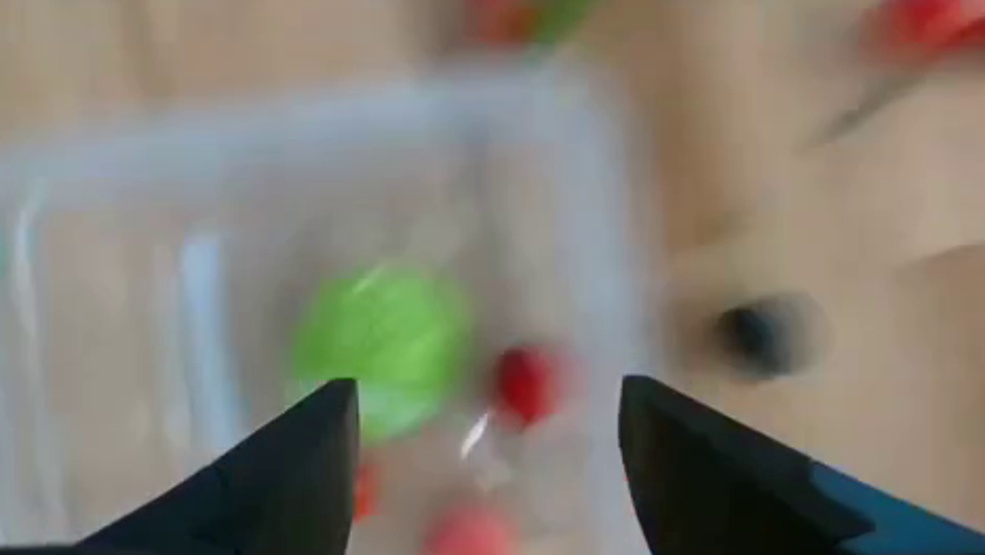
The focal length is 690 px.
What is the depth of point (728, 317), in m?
0.218
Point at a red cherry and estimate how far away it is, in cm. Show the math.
Location: (530, 364)
Edges: (527, 345), (527, 427)
Span in pixels = 427 − 345 = 82 px
True span ≈ 2.7 cm
Distance = focal length × true span ÷ span in pixels = 690 × 2.7 ÷ 82 = 22.7 cm
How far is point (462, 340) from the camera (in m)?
0.228
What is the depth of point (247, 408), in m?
0.237
